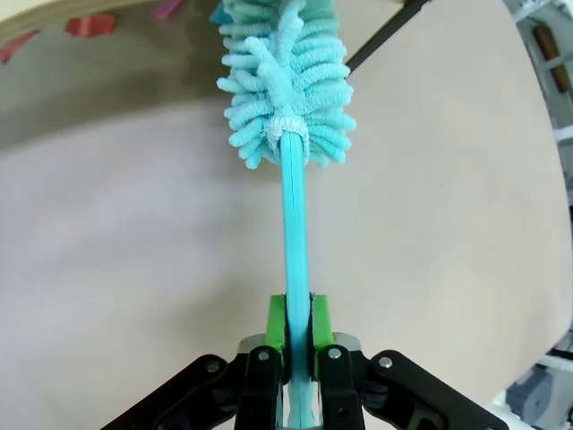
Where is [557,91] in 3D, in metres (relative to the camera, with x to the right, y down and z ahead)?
(2.077, -1.003, 1.766)

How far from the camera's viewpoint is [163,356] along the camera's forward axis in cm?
22.3

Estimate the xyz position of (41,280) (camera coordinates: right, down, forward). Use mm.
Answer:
(-194, 47, 196)

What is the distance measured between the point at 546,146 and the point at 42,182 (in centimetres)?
61.7

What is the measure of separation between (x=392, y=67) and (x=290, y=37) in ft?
0.71

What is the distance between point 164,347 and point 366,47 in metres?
0.25

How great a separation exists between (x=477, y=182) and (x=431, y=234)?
9.3 cm

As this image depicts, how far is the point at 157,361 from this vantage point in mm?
221

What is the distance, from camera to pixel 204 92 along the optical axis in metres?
0.24

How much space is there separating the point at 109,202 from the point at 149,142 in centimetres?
5.4

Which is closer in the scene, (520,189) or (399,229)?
(399,229)

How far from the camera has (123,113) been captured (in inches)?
8.67

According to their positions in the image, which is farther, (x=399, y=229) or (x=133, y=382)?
(x=399, y=229)

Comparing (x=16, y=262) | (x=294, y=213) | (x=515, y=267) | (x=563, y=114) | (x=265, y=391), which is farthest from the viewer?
(x=563, y=114)

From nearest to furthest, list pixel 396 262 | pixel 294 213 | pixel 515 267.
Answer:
pixel 294 213 → pixel 396 262 → pixel 515 267

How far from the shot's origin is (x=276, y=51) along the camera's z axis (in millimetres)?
126

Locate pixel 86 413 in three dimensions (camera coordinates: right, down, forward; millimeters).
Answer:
(-172, 162, 199)

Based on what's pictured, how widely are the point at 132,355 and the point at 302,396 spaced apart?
160 mm

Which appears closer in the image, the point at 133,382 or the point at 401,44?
the point at 133,382

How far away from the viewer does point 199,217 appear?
0.24m

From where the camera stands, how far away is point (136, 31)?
0.736ft

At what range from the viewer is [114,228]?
21.7 cm

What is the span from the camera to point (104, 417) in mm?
204
